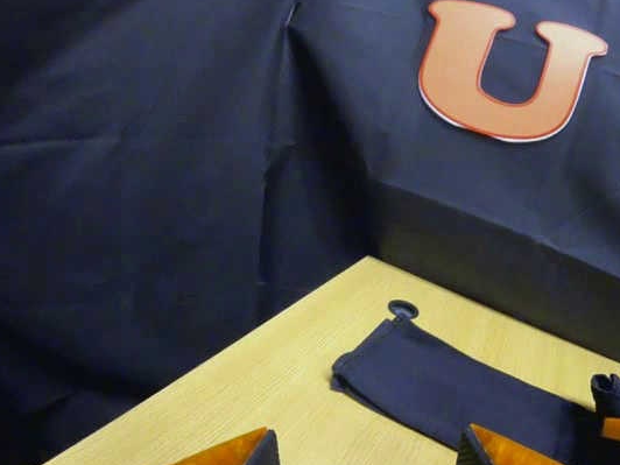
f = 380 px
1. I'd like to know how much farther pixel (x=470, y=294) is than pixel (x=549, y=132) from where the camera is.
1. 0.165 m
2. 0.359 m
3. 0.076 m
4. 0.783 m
1.
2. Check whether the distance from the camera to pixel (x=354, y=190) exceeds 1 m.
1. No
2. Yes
1.
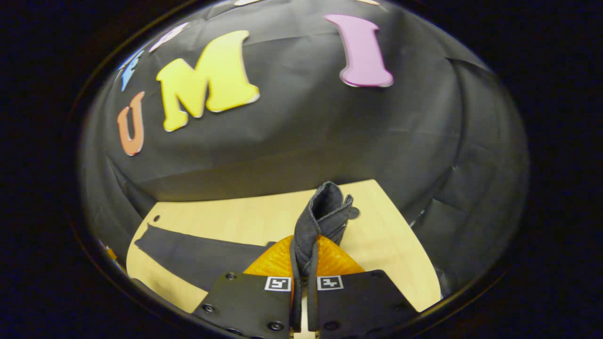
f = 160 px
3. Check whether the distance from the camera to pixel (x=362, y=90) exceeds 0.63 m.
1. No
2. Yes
1.
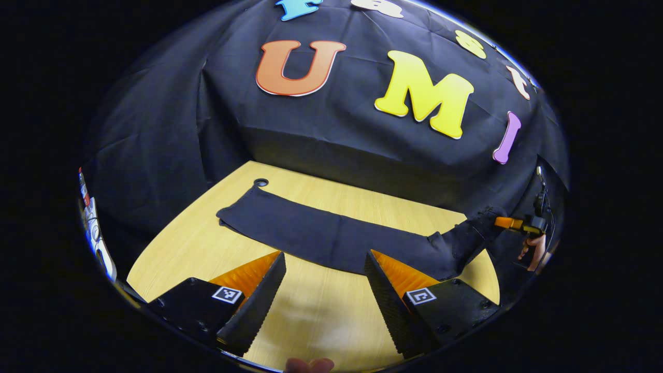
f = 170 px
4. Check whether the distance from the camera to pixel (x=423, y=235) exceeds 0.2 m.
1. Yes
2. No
1.
